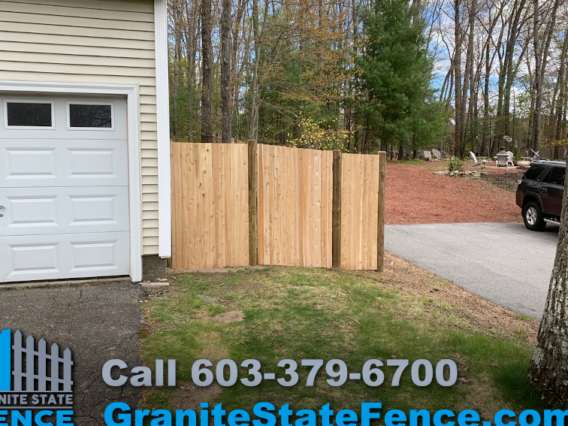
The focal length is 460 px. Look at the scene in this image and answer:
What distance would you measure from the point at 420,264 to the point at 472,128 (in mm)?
23338

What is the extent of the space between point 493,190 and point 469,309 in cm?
1221

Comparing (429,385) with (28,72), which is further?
(28,72)

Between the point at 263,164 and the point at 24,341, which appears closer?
the point at 24,341

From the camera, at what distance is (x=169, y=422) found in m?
2.88

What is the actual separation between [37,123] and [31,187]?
752 millimetres

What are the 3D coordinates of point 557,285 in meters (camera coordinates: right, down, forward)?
(1.82, 0.48, 3.08)

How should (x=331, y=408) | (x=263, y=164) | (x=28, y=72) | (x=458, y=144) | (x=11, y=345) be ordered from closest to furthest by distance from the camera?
(x=331, y=408)
(x=11, y=345)
(x=28, y=72)
(x=263, y=164)
(x=458, y=144)

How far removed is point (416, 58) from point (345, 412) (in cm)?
1915

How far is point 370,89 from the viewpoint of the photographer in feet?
64.2

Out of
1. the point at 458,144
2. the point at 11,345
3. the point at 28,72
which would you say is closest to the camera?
the point at 11,345

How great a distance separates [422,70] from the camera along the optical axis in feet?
65.1

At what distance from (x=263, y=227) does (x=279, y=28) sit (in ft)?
37.5

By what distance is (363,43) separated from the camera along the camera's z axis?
63.3 feet

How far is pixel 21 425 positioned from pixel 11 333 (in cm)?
149

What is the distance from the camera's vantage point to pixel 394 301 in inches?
212

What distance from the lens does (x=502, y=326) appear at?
4.92m

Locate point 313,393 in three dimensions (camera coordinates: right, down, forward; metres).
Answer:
(0.21, 1.27, 3.27)

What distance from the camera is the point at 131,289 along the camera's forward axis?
5.38 meters

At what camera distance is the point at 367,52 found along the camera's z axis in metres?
19.8

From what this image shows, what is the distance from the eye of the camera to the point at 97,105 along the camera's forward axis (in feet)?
18.0

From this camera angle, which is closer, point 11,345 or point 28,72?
point 11,345

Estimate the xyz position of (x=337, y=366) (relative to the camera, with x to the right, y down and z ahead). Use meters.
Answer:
(0.43, 1.21, 3.67)
